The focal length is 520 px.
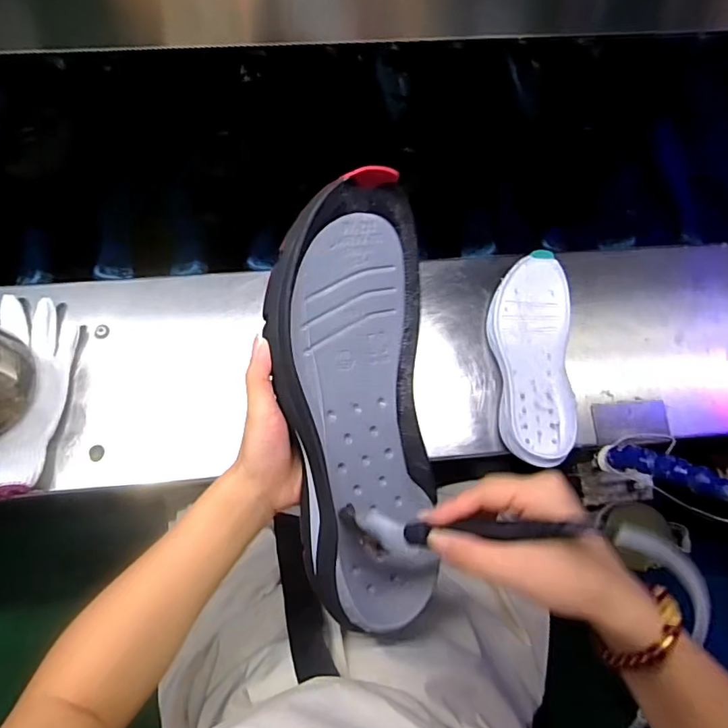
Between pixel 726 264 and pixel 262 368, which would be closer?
pixel 262 368

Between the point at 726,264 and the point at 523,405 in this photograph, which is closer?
the point at 523,405

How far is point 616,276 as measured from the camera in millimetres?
626

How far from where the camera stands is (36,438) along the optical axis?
0.53m

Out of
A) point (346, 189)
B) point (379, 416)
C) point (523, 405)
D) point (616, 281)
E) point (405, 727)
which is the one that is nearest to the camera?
point (405, 727)

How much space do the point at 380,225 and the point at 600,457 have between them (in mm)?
381

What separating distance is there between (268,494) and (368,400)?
0.329ft

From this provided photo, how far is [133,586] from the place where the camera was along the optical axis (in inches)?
13.24

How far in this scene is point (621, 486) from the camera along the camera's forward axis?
2.069ft

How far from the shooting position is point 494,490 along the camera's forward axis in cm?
30.3

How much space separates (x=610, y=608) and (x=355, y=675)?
0.19m

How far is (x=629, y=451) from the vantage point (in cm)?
54.4

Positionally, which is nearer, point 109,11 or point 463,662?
point 463,662

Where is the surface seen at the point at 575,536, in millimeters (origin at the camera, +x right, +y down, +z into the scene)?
(114, 94, 282)

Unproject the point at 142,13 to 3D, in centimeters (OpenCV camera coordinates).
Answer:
(-26.4, -41.6, 61.1)

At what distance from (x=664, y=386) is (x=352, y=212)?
0.46 metres

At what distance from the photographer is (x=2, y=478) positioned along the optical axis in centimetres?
50.8

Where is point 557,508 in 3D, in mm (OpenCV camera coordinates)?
(107, 80, 288)

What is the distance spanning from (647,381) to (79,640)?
2.012 ft

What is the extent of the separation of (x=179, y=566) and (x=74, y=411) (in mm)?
307

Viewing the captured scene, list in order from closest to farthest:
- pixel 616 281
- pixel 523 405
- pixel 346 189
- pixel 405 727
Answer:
pixel 405 727 < pixel 346 189 < pixel 523 405 < pixel 616 281

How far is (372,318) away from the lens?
1.282 feet

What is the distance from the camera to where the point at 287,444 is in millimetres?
362
